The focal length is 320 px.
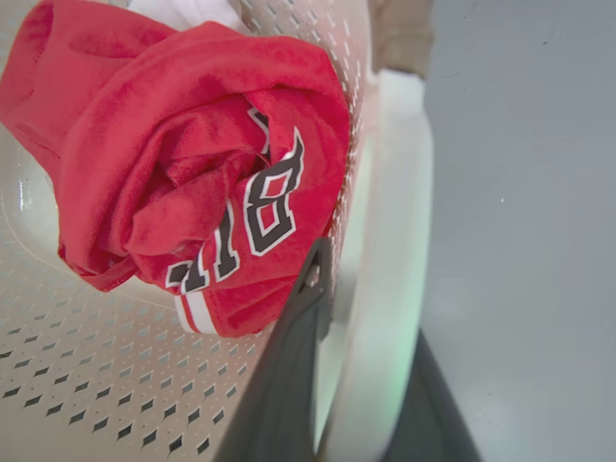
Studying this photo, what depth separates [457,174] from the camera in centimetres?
23.6

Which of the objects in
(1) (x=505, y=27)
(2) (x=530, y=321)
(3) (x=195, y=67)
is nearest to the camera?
(3) (x=195, y=67)

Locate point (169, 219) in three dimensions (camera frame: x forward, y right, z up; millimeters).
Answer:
(147, -61, 5)

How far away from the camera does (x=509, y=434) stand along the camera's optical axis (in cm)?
26.0

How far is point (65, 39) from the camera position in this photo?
0.150 meters

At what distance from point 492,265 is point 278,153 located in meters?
0.211

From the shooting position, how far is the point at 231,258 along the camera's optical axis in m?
0.154

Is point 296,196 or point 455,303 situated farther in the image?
point 455,303

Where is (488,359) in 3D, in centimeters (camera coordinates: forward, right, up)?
(25.8, 15.6, -11.2)

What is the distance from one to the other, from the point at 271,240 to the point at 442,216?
159mm

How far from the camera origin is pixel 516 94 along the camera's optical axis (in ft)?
0.694

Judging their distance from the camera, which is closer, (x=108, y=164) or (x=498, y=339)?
(x=108, y=164)

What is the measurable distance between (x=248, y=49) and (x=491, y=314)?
0.266 m

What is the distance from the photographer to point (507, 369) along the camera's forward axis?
257 millimetres

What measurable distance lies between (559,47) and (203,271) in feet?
0.893

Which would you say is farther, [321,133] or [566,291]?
[566,291]

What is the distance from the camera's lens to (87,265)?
0.534 feet

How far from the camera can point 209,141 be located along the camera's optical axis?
0.480 ft

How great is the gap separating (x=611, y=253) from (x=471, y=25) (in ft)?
0.710

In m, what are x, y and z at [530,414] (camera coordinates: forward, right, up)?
(0.257, 0.196, -0.163)

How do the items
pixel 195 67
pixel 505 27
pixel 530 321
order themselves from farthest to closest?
1. pixel 530 321
2. pixel 505 27
3. pixel 195 67

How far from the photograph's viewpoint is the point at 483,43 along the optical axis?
0.206m

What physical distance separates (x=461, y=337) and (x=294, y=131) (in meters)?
0.226
